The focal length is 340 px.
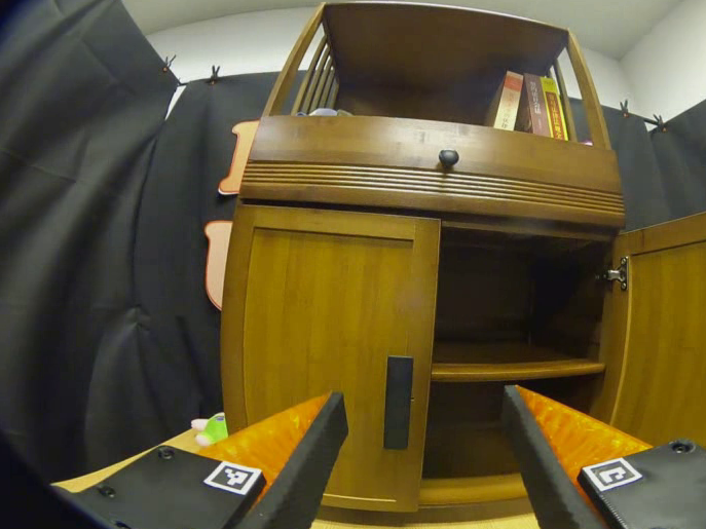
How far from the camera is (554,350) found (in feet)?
1.73

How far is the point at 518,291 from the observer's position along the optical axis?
71.8 cm

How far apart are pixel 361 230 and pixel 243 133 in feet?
2.87

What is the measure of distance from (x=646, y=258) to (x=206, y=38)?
9.832ft

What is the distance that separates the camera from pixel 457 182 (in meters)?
0.41

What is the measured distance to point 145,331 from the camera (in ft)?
3.00

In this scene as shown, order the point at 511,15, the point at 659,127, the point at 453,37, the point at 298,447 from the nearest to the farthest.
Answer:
the point at 298,447 < the point at 511,15 < the point at 453,37 < the point at 659,127

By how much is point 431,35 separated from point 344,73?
0.980ft

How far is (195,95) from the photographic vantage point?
1094 millimetres

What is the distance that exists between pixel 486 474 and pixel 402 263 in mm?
485

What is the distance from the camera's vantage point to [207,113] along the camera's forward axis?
3.564 ft

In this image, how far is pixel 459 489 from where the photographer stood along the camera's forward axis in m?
0.43

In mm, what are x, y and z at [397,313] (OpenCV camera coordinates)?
(55, 72, 414)

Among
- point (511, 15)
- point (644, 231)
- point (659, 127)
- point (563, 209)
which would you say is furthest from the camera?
point (659, 127)

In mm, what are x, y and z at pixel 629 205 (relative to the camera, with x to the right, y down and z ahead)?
(959, -226, 836)

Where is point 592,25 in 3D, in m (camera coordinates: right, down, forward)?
(1.500, -1.857, 1.175)

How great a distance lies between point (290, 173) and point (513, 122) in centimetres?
47.2

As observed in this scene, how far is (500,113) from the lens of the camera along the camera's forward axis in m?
0.57

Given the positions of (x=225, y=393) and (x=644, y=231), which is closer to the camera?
(x=644, y=231)

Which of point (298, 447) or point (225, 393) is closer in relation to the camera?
point (298, 447)

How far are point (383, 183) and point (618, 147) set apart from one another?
1097 mm

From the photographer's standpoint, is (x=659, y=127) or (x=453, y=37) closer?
(x=453, y=37)

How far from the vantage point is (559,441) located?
85mm
